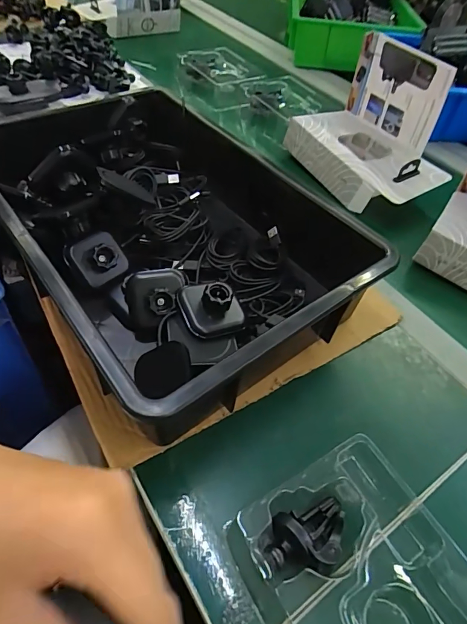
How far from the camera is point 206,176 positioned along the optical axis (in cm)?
53.1

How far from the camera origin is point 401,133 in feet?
1.992

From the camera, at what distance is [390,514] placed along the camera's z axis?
31.0 centimetres

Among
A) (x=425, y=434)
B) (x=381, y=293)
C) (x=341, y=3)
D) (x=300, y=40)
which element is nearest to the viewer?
(x=425, y=434)

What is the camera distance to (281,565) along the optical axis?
0.871ft

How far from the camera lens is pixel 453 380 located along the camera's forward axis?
406 millimetres

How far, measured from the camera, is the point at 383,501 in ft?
1.025

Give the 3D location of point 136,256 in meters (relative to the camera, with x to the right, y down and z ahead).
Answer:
(-0.106, -0.061, 0.442)

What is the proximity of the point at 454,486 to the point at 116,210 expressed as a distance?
40.2 centimetres

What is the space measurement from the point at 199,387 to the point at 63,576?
13.7cm

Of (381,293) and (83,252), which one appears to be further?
(381,293)

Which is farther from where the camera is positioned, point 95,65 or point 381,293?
point 95,65

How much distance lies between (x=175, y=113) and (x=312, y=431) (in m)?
0.430

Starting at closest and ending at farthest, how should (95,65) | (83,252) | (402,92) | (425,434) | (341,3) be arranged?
(425,434) < (83,252) < (402,92) < (95,65) < (341,3)

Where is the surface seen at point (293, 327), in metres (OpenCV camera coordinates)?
(0.045, 0.011, 0.305)

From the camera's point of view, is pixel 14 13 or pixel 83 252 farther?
pixel 14 13

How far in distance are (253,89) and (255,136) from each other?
95 millimetres

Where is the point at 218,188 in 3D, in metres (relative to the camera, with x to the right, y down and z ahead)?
(-0.020, -0.167, 0.542)

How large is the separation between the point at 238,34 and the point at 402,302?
88.1 centimetres

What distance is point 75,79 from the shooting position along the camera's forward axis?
69.5cm

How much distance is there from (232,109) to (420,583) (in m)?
0.762

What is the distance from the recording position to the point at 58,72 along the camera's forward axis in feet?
2.251

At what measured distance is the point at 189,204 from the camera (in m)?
0.474
